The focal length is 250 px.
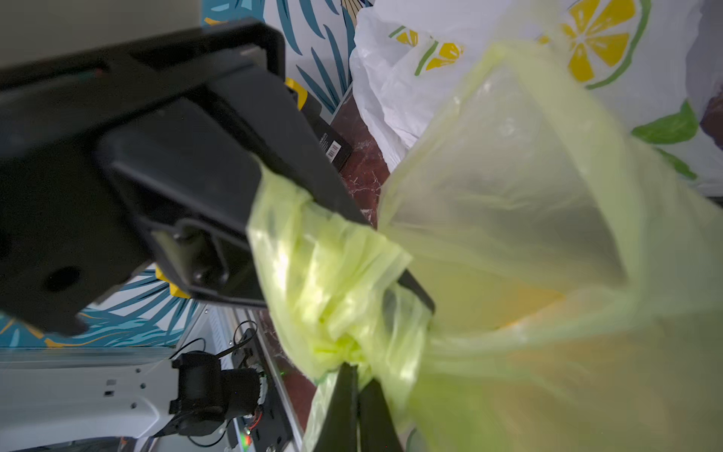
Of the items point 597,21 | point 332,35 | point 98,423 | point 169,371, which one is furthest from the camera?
point 332,35

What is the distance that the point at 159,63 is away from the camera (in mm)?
72

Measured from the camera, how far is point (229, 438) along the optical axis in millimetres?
437

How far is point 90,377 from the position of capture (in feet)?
0.86

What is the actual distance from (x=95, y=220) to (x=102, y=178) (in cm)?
1.0

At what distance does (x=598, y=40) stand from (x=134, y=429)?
531 millimetres

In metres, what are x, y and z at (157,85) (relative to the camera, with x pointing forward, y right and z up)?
(0.061, -0.048, 0.031)

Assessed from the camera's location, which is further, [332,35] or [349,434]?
[332,35]

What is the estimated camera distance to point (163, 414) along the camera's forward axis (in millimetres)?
294

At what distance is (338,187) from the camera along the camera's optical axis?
70 millimetres

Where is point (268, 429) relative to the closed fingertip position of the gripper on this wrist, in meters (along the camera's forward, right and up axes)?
(0.291, -0.133, -0.243)

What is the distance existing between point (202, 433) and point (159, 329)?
39.8 cm

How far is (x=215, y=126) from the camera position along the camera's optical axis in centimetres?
6.1

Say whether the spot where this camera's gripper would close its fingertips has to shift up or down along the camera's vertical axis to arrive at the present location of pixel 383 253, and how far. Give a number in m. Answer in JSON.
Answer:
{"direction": "up", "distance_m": 0.043}

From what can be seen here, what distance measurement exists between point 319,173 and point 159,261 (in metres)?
0.06

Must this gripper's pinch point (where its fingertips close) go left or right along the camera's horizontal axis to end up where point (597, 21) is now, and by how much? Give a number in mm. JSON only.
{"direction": "right", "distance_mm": 148}

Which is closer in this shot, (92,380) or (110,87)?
(110,87)

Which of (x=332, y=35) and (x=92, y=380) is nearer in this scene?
(x=92, y=380)

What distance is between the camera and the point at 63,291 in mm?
66

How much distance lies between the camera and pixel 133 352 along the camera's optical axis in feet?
2.00

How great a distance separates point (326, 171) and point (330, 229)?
17mm

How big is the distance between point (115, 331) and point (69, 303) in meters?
0.71

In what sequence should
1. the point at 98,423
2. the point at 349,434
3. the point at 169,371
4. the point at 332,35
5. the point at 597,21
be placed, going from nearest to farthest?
1. the point at 349,434
2. the point at 597,21
3. the point at 98,423
4. the point at 169,371
5. the point at 332,35

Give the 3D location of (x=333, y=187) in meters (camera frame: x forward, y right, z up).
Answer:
(0.069, -0.006, 0.009)

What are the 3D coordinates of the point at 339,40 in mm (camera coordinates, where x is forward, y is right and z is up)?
(558, -34, 373)

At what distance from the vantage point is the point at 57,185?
0.160ft

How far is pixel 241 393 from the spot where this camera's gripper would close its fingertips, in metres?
0.38
